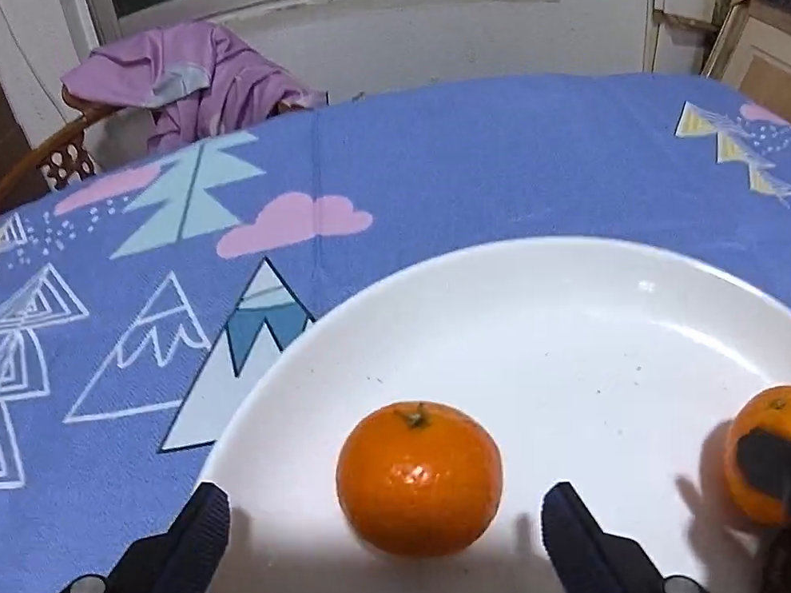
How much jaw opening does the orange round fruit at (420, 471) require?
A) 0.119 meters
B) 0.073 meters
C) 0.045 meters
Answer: C) 0.045 meters
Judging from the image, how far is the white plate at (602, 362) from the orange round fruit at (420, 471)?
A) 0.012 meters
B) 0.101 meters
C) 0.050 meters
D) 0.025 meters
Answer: B) 0.101 meters
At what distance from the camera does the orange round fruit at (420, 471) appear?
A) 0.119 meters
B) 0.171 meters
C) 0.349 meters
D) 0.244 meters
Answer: A) 0.119 meters
